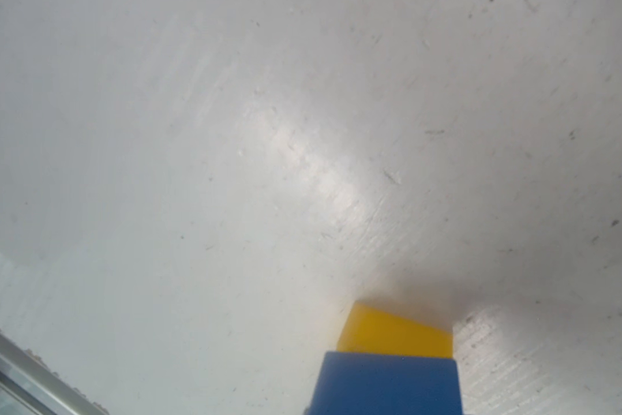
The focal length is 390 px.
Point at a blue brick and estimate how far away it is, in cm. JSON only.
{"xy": [386, 391], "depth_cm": 8.3}
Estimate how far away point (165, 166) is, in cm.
11.0
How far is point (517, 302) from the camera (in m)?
0.10
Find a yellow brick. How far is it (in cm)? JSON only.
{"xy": [394, 331], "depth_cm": 11.1}
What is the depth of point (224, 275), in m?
0.12
